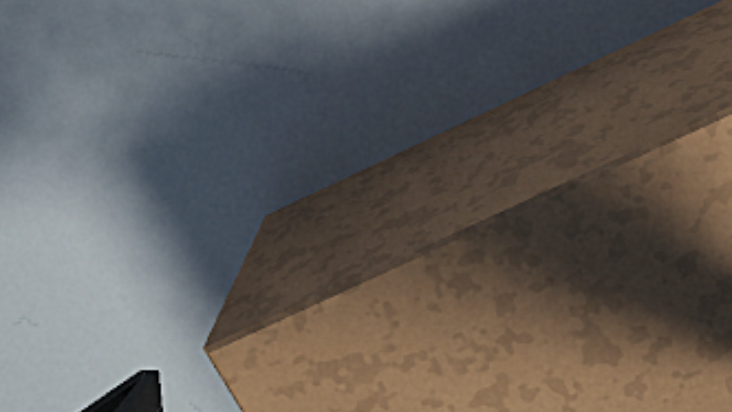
Input: Is pixel <137, 223> positioned less than 4 cm from the arm's fingertips? Yes or no?
Output: No.
Input: Find the gripper displacement, left-right and up-down in the camera view, that aligns it with the box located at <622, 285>. Reply in plain English.
Output: Roughly 1.7 cm to the right and 1.1 cm up.
Input: Given the gripper's current pointing direction, how far ahead of the fingertips is the box? Reply in plain English.
Output: It's 1.3 cm.
